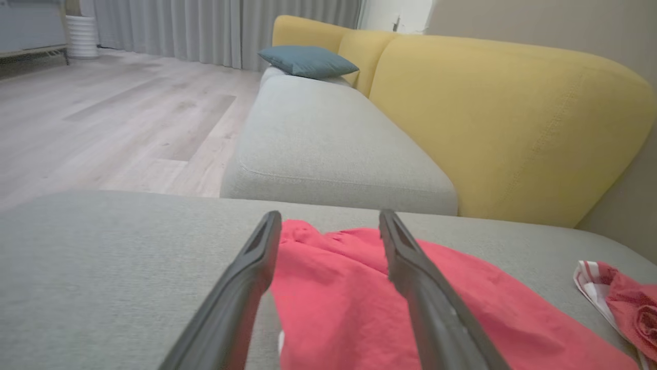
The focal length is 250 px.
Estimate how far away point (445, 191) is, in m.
0.602
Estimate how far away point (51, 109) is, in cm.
126.8
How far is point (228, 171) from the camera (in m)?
0.543
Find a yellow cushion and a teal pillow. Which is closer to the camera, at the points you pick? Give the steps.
Yellow cushion: pixel (527, 117), depth ≈ 50.3 cm
Teal pillow: pixel (311, 62), depth ≈ 144.6 cm
Comparison: 50.3 < 144.6
Answer: yellow cushion
